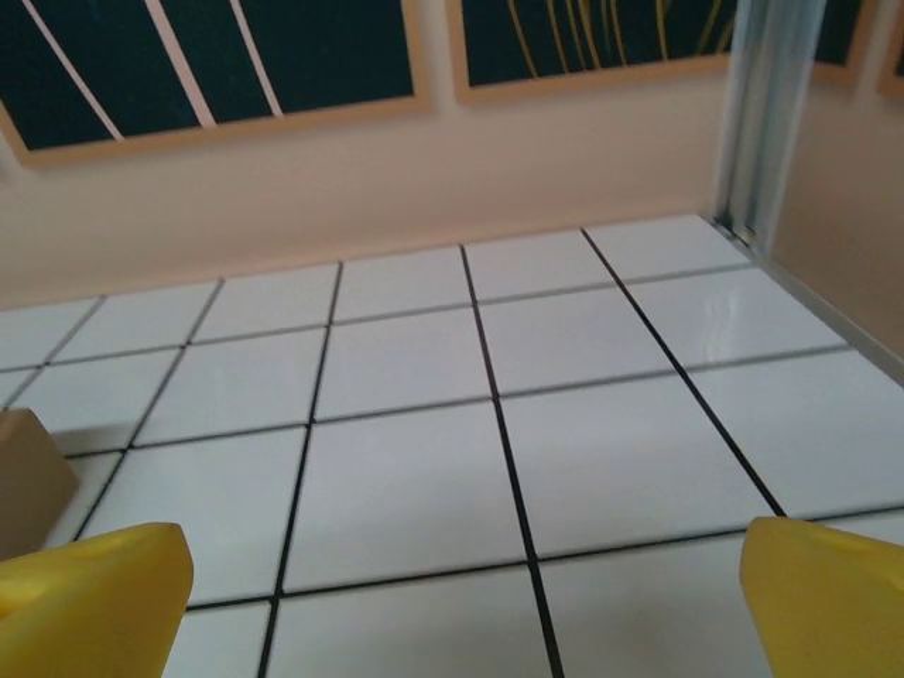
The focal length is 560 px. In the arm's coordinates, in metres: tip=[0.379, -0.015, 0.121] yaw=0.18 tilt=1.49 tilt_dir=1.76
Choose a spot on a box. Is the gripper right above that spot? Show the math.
Box: at (38, 483)
Spot straight below the gripper: below the picture
Offset right in the picture ≈ -0.203 m
Offset up in the picture ≈ 0.121 m
Picture right, in the arm's axes = (cos(yaw), sin(yaw)) = (cos(0.18), sin(0.18)) = (0.984, 0.179)
Picture up, in the arm's axes = (-sin(yaw), cos(yaw)) = (-0.179, 0.984)
Move = offset right × picture right + offset up × picture up = -0.203 × (0.984, 0.179) + 0.121 × (-0.179, 0.984) = (-0.221, 0.083) m
Goal = tip + move = (0.379, -0.015) + (-0.221, 0.083) = (0.158, 0.068) m
Length of the move = √((-0.221)² + 0.083²) = 0.236 m
Lined up (within 0.02 m)? 0.236 ≥ 0.02, so no
